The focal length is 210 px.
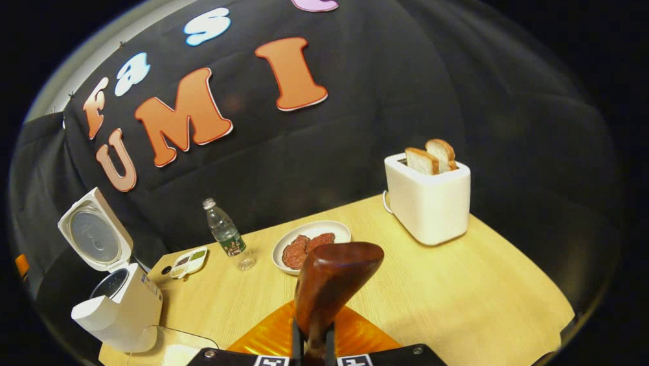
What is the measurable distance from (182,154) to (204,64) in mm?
366

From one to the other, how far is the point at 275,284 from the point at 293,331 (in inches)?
14.18

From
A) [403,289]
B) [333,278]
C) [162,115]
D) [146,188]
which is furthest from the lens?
[146,188]

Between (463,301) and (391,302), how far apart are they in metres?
0.125

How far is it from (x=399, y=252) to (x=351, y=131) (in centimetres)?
41.1

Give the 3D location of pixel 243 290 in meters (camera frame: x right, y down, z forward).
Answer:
(-0.189, 0.279, 0.393)

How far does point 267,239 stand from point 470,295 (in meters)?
0.566

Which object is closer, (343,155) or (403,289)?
(403,289)

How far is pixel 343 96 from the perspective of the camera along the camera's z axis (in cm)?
56.8

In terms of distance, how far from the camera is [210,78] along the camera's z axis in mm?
509

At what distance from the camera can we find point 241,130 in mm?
588

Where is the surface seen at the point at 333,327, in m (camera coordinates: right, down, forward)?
(0.007, 0.090, 0.089)

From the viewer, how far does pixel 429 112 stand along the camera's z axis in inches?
22.84

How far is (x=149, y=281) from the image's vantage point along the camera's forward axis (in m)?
0.346

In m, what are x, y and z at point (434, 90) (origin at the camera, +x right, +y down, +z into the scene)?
(0.364, -0.358, 0.551)

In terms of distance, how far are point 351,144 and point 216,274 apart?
595 mm

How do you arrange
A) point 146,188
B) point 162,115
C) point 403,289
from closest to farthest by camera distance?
point 403,289 < point 162,115 < point 146,188

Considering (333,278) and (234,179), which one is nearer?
(333,278)

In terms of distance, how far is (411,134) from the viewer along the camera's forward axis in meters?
0.610

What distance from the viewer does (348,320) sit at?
0.315 ft

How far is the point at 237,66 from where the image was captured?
19.97 inches

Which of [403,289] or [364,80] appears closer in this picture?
[403,289]

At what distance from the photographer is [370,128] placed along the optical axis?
605 millimetres
